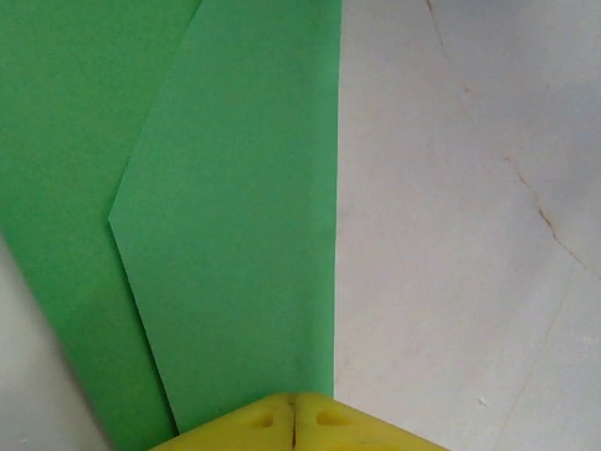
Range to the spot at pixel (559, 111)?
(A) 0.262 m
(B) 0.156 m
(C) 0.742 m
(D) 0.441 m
B
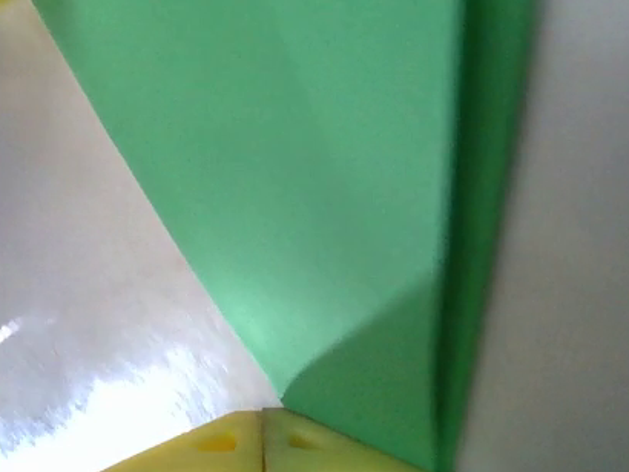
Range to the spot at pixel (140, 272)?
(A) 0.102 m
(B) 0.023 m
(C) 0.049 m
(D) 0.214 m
A
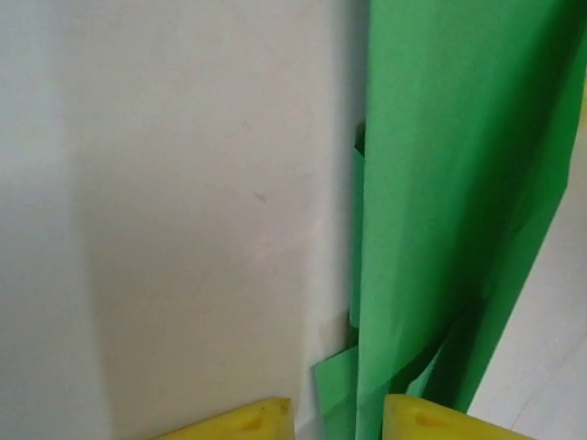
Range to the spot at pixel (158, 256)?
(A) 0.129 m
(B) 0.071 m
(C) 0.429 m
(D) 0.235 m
B
